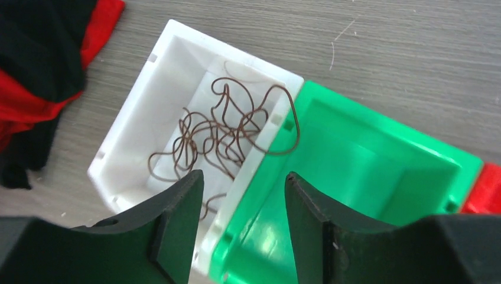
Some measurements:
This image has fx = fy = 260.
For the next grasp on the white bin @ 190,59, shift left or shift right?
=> Left.
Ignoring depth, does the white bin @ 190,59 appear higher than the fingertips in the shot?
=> Yes.
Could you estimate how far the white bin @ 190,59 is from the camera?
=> 233 millimetres.
